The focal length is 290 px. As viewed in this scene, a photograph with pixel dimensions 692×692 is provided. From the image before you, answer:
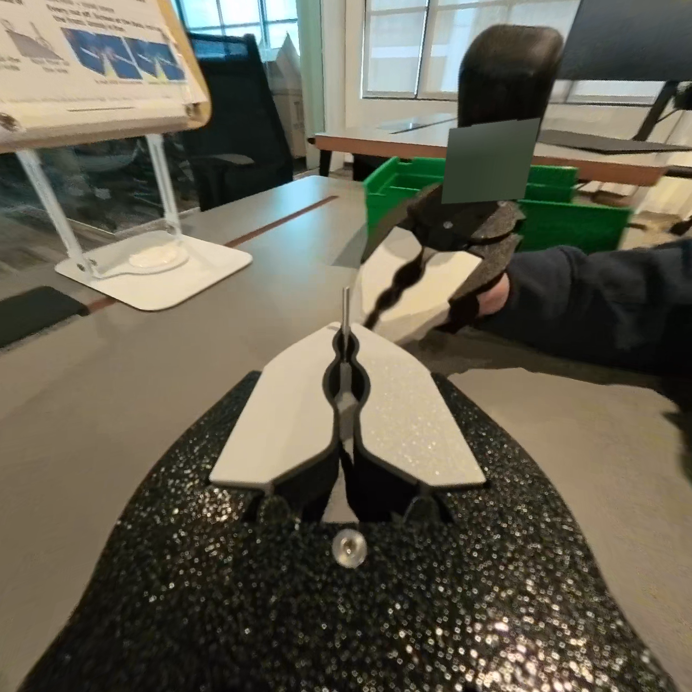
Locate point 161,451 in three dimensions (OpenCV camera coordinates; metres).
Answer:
(-0.128, 0.073, 0.201)

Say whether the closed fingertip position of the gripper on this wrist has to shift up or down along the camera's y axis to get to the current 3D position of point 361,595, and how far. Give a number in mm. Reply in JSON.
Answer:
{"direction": "down", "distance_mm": 47}

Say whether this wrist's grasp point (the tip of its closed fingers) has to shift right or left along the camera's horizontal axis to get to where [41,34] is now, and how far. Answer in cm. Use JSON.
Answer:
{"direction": "left", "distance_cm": 26.7}

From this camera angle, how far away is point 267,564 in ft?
0.156

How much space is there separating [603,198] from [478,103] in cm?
65.6

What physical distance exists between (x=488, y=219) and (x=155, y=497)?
0.717 feet

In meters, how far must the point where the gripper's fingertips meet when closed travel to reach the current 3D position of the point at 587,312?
0.216

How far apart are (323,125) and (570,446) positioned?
466.2 centimetres

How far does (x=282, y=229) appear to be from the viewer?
520mm

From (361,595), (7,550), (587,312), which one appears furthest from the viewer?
(587,312)

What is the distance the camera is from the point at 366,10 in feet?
10.441

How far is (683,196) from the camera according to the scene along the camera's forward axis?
2601mm

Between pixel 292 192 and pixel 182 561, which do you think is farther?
pixel 292 192

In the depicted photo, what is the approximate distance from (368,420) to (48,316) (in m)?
0.408

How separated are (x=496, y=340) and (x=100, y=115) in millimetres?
449

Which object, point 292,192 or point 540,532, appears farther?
point 292,192

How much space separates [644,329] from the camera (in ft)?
0.747

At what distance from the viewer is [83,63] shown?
28.0 centimetres

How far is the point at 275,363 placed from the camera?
10.0cm

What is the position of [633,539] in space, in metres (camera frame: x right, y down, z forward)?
(0.163, 0.110, 0.165)

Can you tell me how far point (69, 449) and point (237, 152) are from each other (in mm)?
1237

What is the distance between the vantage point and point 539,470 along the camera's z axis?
6.7 centimetres

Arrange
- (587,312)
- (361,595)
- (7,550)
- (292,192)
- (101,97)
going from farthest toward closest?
1. (292,192)
2. (101,97)
3. (587,312)
4. (7,550)
5. (361,595)

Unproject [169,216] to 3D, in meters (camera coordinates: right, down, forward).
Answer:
(-0.268, -0.196, 0.441)

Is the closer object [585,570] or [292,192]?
[585,570]

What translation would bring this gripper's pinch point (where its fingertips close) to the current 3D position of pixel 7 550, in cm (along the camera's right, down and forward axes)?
(-18.4, 12.0, 1.3)

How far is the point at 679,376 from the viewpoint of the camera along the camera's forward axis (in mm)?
256
